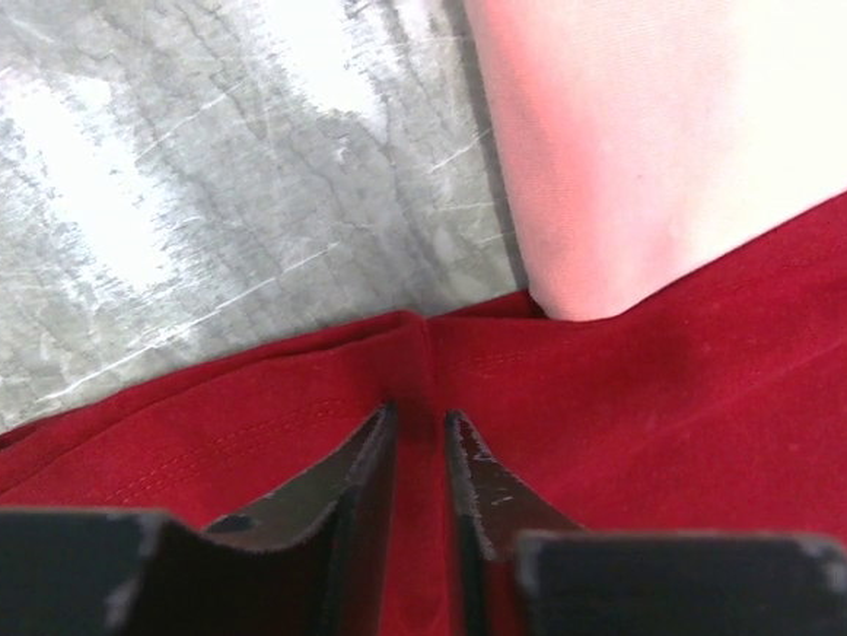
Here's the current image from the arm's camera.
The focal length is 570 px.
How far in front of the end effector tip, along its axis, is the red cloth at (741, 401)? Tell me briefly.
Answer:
About 1.0 inches along the axis.
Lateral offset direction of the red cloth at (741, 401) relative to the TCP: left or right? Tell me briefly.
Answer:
Pretty sure it's right.
